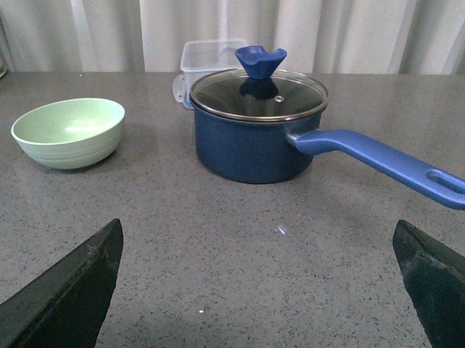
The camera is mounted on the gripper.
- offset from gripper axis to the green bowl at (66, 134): Left by 23.7cm; down by 14.0cm.
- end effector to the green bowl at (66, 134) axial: 34.3cm.
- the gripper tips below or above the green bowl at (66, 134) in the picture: Below.
